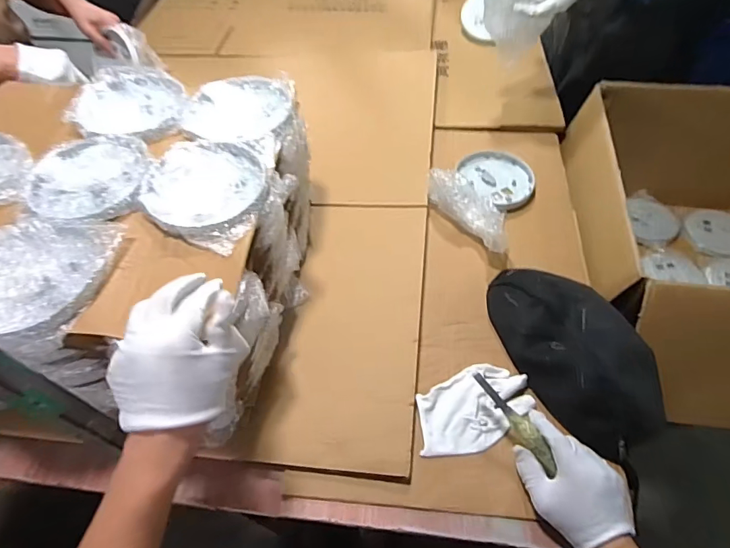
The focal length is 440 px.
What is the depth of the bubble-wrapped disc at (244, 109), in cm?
59.1
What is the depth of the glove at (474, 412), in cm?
56.1
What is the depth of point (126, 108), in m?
0.584
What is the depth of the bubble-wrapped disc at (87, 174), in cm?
52.1
